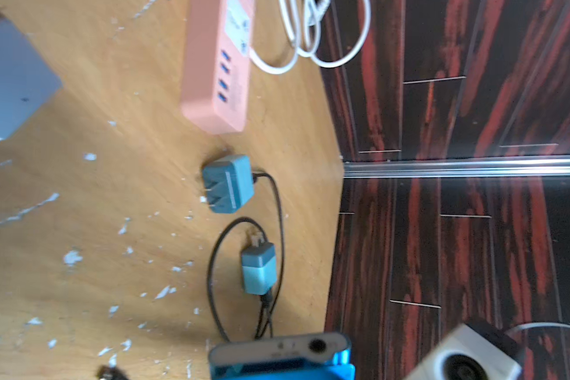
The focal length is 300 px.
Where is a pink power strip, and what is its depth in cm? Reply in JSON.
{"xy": [216, 62], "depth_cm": 21.7}
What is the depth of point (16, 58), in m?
0.124
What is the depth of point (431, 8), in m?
0.468
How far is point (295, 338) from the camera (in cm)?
9.1
